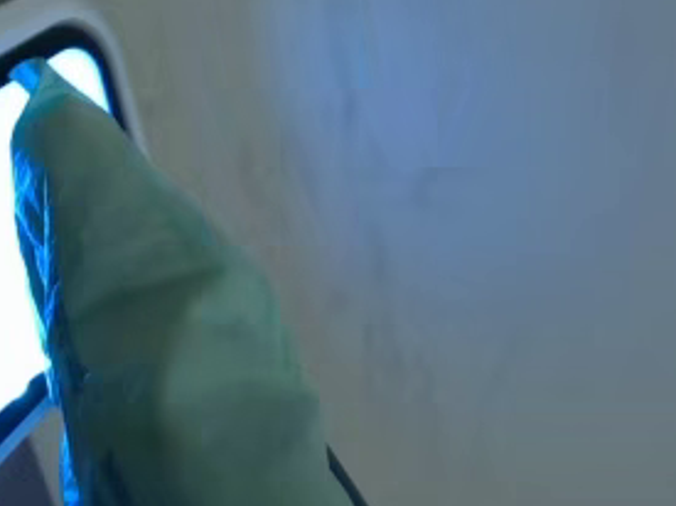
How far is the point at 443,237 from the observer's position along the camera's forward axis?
0.875 ft

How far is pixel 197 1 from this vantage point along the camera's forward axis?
8.98 inches

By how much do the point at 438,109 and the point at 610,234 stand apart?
2.69 inches

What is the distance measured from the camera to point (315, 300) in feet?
0.917

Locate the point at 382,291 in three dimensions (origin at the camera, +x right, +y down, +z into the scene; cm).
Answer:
(1.4, 1.2, 27.7)

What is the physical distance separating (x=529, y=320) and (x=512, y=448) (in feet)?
0.183

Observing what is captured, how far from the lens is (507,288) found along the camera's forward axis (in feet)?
0.905

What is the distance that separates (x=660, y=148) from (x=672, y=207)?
2.0cm

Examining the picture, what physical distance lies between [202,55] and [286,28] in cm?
2.7

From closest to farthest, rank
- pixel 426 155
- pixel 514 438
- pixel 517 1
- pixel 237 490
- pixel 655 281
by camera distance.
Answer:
1. pixel 237 490
2. pixel 517 1
3. pixel 426 155
4. pixel 655 281
5. pixel 514 438

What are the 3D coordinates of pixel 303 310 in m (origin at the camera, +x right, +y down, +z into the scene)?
(-0.013, 0.020, 0.282)

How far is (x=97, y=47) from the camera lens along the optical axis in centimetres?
17.6

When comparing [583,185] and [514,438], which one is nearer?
[583,185]

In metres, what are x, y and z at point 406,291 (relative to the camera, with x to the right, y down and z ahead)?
(0.022, 0.012, 0.277)

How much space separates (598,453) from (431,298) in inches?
3.49

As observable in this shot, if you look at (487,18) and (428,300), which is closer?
(487,18)

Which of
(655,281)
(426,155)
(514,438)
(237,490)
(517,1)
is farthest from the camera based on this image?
(514,438)

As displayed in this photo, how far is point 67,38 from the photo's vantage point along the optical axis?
0.545ft

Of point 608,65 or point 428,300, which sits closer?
point 608,65

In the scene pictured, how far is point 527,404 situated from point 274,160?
0.416 feet

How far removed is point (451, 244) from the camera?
0.268m

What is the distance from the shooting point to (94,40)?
0.576ft

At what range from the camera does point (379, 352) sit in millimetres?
290
